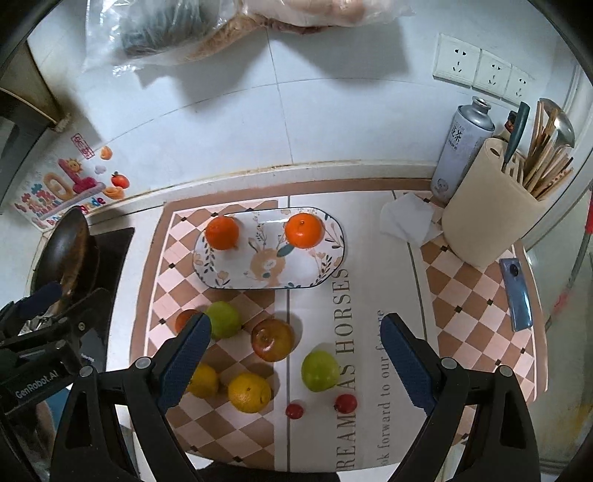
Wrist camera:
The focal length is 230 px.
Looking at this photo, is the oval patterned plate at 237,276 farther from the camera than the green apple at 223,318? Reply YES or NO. YES.
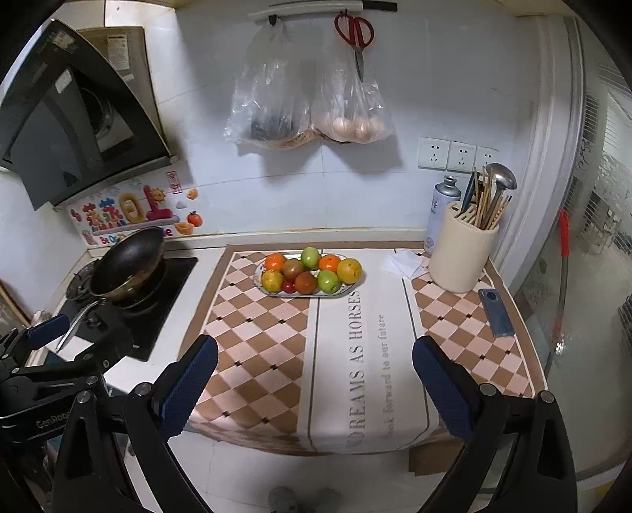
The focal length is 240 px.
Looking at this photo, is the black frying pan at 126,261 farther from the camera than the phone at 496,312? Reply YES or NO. YES.
